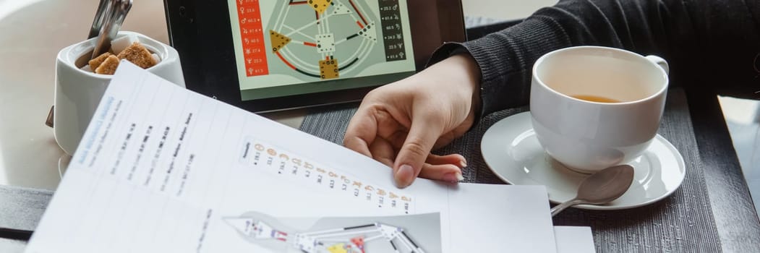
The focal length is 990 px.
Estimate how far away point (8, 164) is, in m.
0.81
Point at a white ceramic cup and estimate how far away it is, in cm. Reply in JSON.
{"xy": [593, 119], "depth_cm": 70.8}
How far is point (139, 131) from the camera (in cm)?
63.9
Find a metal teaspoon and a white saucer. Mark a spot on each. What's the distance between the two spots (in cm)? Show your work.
Metal teaspoon: pixel (600, 188), depth ≈ 72.3 cm
White saucer: pixel (564, 181), depth ≈ 74.6 cm
Gap across the image ≈ 2.3 cm
Depth gap = 74.6 - 72.3 = 2.3 cm
Total distance = √(gap across the image² + depth gap²) = √(2.3² + 2.3²) = 3.3 cm
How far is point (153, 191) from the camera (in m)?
0.61
